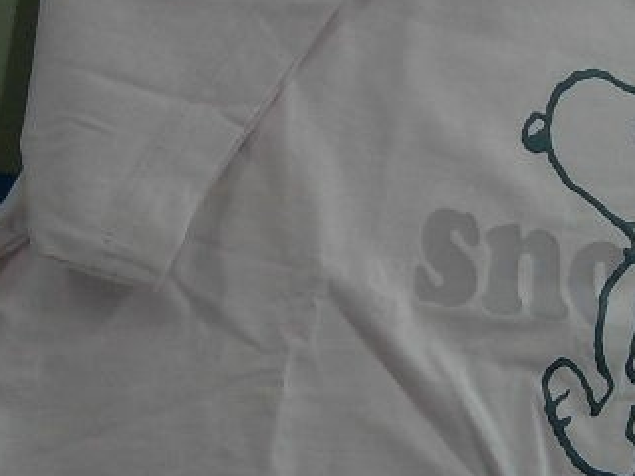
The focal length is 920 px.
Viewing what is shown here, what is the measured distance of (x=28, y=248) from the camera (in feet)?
0.906

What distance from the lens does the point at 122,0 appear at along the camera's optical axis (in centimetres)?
28.8

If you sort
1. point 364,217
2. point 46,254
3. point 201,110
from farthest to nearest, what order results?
point 364,217, point 201,110, point 46,254

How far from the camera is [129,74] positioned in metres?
0.287

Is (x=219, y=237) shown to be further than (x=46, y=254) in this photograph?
Yes

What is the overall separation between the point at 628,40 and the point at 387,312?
0.526 ft

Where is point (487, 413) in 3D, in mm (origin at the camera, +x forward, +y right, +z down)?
(336, 62, 64)

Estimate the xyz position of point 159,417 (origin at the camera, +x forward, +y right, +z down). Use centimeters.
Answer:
(29.1, -4.8, 5.4)

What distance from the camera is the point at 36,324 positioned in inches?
10.92

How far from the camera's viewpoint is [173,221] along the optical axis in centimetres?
29.3

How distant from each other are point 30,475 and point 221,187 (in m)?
0.101

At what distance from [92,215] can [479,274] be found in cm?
14.1

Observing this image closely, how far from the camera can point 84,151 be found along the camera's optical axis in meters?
0.278

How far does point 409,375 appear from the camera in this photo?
0.325m

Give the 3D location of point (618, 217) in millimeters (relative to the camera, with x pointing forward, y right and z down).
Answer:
(368, 122, -8)

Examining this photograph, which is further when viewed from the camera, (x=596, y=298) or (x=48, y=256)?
(x=596, y=298)

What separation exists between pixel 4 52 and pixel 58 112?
0.082 feet

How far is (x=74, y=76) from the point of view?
0.914 ft

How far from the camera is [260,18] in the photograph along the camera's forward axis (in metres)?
0.310

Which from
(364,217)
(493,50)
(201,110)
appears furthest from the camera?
(493,50)

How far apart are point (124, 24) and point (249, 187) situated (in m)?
0.065

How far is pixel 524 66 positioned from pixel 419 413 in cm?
13.9

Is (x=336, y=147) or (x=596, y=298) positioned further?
(x=596, y=298)
